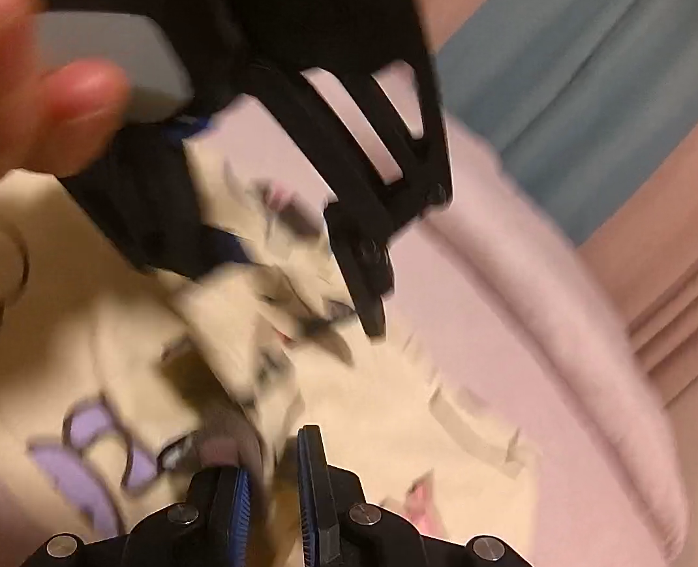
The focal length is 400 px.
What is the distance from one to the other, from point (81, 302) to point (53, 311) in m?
0.012

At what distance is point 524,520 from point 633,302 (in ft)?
4.483

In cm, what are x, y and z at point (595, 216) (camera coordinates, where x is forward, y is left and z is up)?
(117.5, -83.2, 24.3)

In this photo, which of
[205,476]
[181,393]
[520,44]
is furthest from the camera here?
[520,44]

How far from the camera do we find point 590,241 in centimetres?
120.4

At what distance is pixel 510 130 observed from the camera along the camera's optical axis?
119.0cm

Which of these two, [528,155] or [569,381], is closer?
[569,381]

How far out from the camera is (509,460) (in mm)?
220

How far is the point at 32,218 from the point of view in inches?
5.16

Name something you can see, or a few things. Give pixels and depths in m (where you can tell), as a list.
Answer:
- blue strip (600, 57)
- pants (130, 357): 0.129 m

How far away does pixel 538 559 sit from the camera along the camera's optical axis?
0.670 ft

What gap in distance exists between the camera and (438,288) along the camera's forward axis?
38.8 cm

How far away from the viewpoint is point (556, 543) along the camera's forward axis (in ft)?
0.765

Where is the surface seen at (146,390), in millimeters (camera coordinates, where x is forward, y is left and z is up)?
(125, 69, -36)

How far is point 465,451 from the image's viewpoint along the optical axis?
0.201 metres

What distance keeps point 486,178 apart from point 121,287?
947 millimetres

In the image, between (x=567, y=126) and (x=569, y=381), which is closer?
(x=569, y=381)

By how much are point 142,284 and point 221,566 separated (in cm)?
11.8
